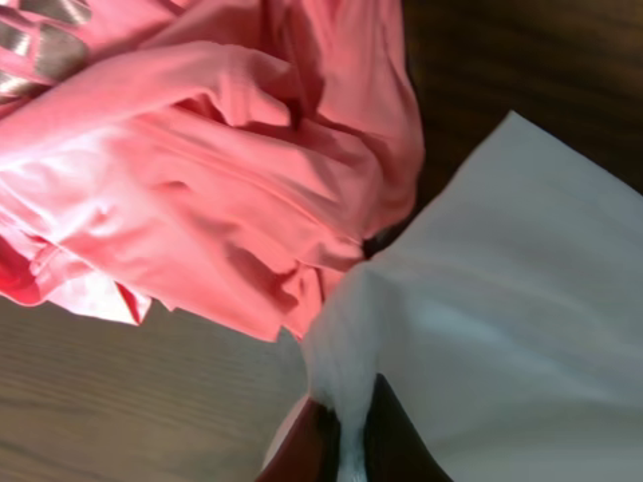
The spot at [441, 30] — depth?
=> Its depth is about 16.9 cm.
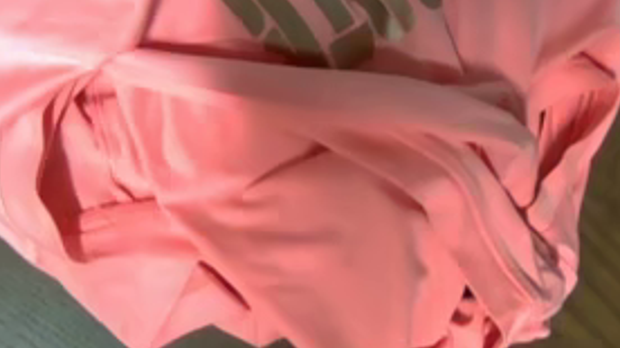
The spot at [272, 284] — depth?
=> Its depth is about 27.6 cm.
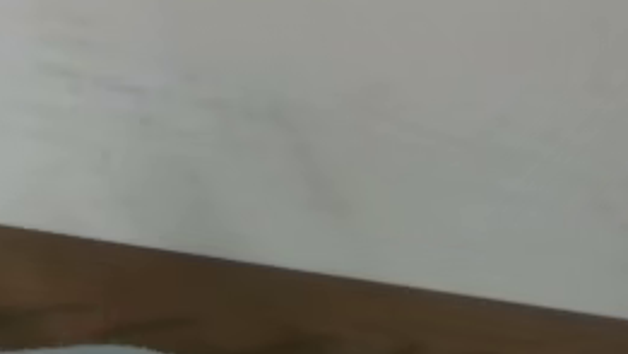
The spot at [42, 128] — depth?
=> Its depth is about 50.7 cm.
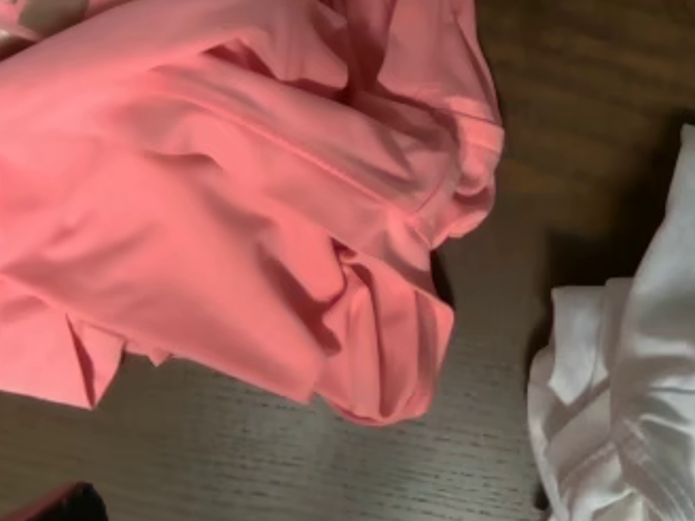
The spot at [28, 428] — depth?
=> Its depth is about 28.5 cm.
